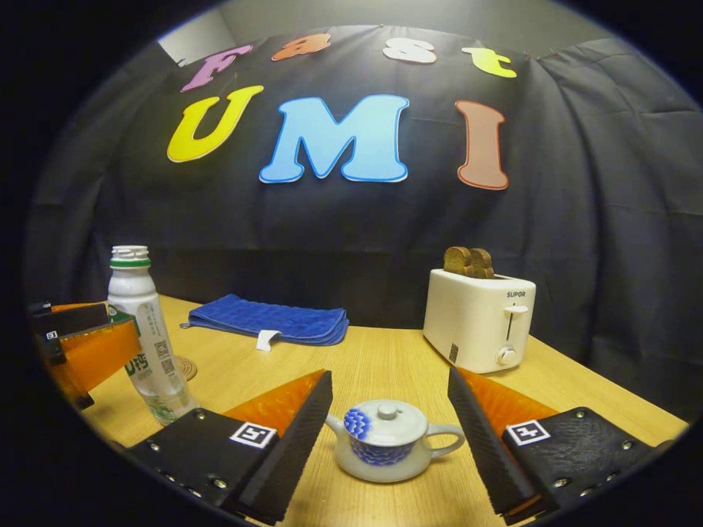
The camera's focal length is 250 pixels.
<question>the spot at pixel (353,284) further from lens than the lidded teapot near (386,440)
Return a boolean.</question>
<answer>true</answer>
<question>Depth-wise, the spot at pixel (469,304) or the spot at pixel (362,189): which comes first?</question>
<answer>the spot at pixel (469,304)</answer>
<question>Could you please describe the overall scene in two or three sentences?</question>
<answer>A wooden table holds a plastic bottle, a folded blue cloth, a white and blue teapot, and a cream toaster with bread in it. Black and orange gripper fingers reach in from the bottom of the view, and another gripper is at the left by the bottle. Behind the table, a black curtain displays colourful letters reading "Fast UMI".</answer>
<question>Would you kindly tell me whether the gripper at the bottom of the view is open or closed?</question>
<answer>It is open.</answer>
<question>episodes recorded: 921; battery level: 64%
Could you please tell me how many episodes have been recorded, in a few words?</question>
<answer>921 episodes</answer>
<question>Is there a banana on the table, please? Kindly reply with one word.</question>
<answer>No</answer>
